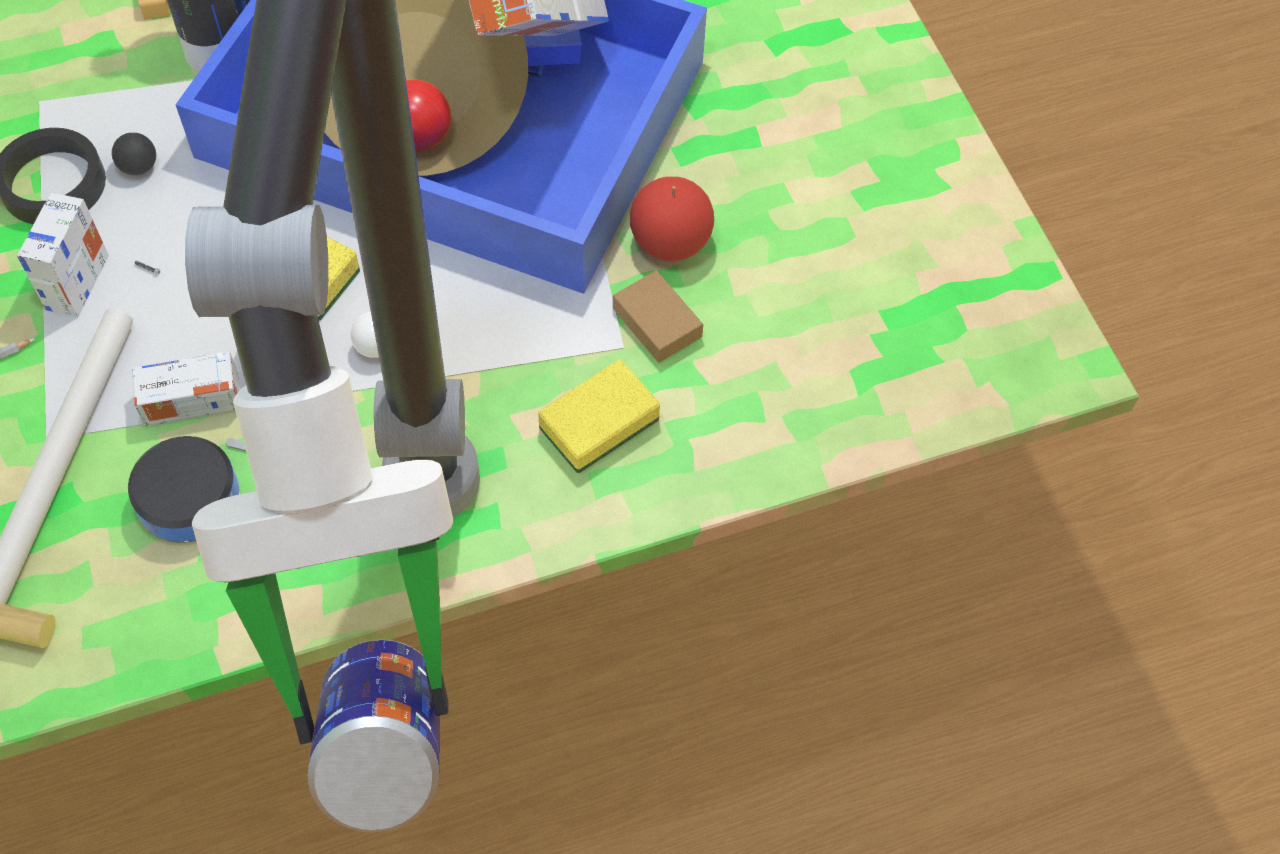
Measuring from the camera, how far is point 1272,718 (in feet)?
6.479

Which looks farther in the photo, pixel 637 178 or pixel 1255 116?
pixel 1255 116

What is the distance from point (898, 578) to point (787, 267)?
71.0cm

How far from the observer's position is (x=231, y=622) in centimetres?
128.5

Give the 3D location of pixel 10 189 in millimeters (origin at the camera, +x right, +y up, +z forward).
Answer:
(-583, 220, 1487)

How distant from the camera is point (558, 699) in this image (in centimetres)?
196.9

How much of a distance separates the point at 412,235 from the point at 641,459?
1.205ft

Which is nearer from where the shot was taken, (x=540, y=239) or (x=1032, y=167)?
(x=540, y=239)

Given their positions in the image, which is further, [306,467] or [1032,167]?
[1032,167]

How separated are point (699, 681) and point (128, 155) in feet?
3.069

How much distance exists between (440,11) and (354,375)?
0.374m

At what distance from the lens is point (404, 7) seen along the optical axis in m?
1.519

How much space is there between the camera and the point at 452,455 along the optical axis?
4.114 ft

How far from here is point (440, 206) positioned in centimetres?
141.9

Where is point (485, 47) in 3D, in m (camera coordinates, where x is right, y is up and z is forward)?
(-0.146, 0.359, 1.517)

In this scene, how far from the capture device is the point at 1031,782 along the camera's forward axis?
75.94 inches

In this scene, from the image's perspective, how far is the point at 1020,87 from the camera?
2.473 m
